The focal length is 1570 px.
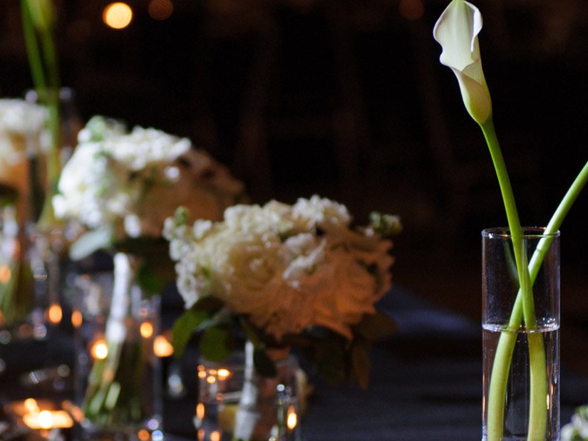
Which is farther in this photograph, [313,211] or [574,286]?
[574,286]

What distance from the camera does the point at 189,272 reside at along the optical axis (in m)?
1.67

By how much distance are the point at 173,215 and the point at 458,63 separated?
2.87ft

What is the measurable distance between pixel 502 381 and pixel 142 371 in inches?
39.3

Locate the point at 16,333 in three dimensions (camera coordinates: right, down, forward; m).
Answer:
(-0.50, 0.20, 2.80)

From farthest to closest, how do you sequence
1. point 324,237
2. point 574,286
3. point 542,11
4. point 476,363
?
point 542,11
point 574,286
point 476,363
point 324,237

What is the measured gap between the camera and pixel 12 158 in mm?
2709

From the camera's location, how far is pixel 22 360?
266 centimetres

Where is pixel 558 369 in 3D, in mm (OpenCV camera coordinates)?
(220, 124, 1315)

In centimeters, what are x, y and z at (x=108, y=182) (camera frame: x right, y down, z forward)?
(-24, -5, 206)

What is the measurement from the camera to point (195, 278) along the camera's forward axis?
65.6 inches

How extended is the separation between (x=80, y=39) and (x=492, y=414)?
868 centimetres

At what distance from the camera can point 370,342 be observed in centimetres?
170

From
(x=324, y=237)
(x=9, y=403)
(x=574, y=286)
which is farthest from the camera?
(x=574, y=286)

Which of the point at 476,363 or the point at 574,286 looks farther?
the point at 574,286

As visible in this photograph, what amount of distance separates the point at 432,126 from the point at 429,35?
0.77 meters

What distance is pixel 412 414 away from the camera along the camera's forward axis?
2.31 m

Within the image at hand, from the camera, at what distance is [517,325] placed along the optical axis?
1300mm

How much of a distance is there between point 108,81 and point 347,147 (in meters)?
1.42

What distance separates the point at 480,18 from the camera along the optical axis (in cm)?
116

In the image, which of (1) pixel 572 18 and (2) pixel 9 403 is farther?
(1) pixel 572 18

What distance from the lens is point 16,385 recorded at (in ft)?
6.96

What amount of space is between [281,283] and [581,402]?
2.92 feet
